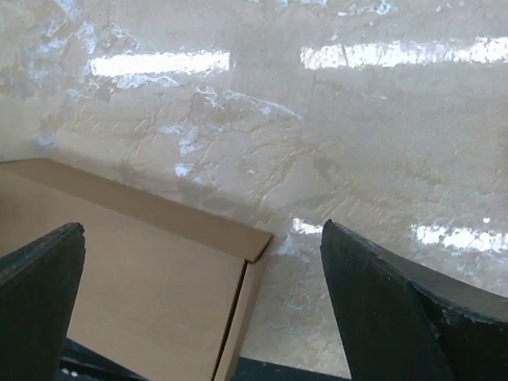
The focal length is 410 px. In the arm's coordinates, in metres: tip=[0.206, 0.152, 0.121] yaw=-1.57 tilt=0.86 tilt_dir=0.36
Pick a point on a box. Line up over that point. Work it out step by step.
Box: at (173, 271)
Going straight down, the gripper lands at: (272, 196)
Gap right in the image ≈ -0.040 m
Gap up in the image ≈ -0.037 m
Image right, in the arm's axes = (cos(yaw), sin(yaw)) = (cos(-1.57), sin(-1.57)) = (0.001, -1.000)
Image up, in the arm's axes = (-sin(yaw), cos(yaw)) = (1.000, 0.001)
Move = gap right · image right + gap up · image up = -0.040 · (0.001, -1.000) + (-0.037) · (1.000, 0.001) = (-0.037, 0.040) m
Target = tip + move = (0.206, 0.152) + (-0.037, 0.040) = (0.169, 0.192) m
Length of the move = √((-0.037)² + 0.040²) = 0.054 m
Lined up before the move (within 0.02 m)? 0.054 ≥ 0.02, so no
